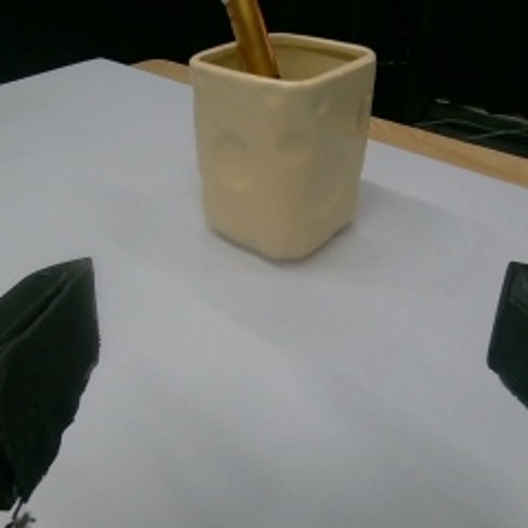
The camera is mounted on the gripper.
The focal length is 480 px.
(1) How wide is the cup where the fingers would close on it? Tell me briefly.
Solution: About 9.9 cm, judging by the image.
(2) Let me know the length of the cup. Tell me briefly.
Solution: I'd say 14.0 cm.
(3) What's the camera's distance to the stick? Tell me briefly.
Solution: Roughly 26.6 cm.
